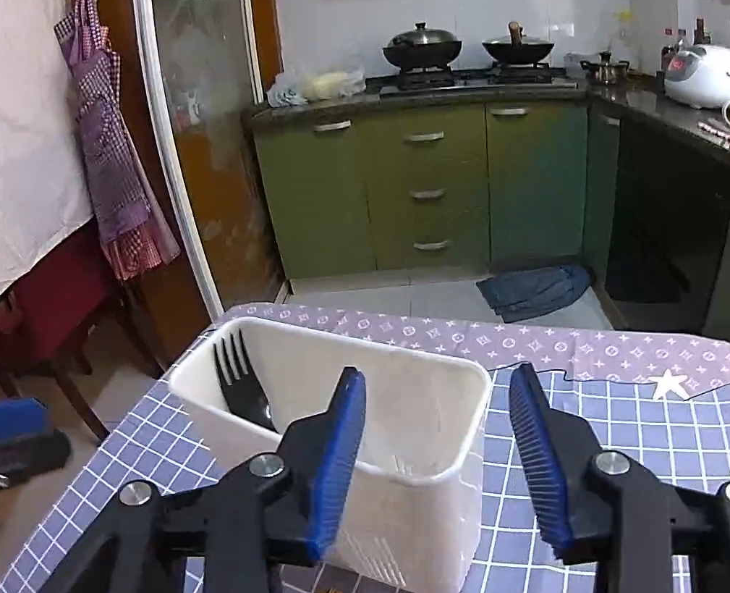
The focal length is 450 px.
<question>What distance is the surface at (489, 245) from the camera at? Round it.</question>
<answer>6 ft.</answer>
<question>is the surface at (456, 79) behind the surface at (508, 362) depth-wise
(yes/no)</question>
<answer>Yes.</answer>
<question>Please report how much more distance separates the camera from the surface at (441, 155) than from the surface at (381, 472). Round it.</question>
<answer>5 ft.</answer>
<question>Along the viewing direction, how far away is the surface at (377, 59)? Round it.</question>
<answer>6 ft.</answer>
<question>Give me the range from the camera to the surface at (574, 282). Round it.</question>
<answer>6 ft.</answer>
